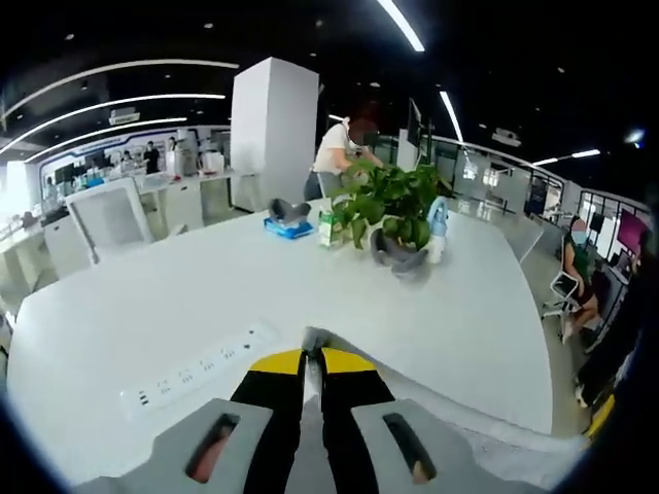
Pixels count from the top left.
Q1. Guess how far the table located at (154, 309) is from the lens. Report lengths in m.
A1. 0.353 m

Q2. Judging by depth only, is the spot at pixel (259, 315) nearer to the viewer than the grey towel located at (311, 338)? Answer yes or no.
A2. no

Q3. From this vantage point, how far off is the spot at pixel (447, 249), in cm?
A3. 74.8 cm

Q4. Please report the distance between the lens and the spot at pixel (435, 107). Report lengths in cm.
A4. 364.1 cm

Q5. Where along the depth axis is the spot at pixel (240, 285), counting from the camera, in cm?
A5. 47.2 cm

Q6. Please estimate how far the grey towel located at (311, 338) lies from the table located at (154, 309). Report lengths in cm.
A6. 42.4 cm

